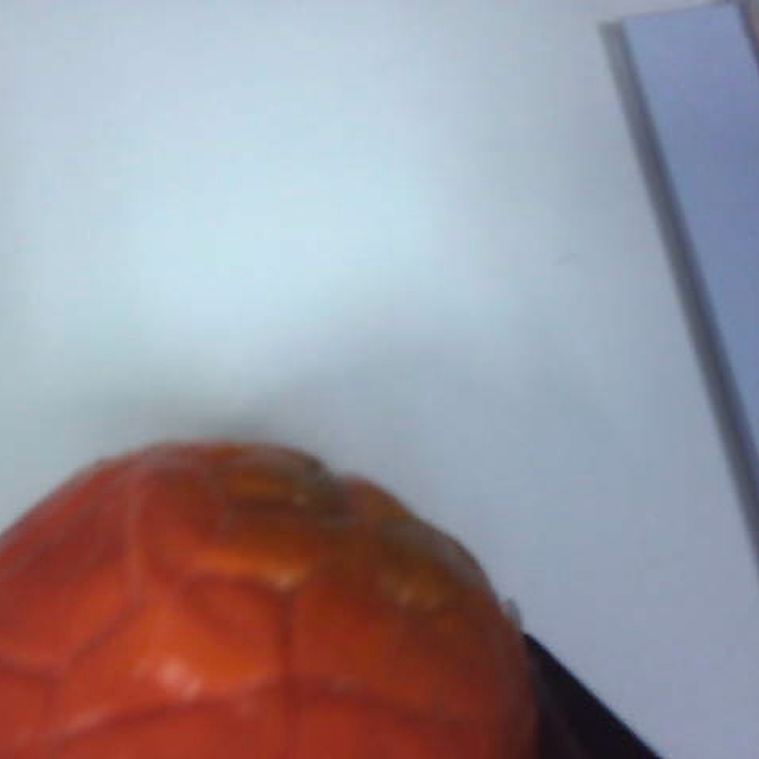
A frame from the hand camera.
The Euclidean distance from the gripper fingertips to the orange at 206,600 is 4 cm.
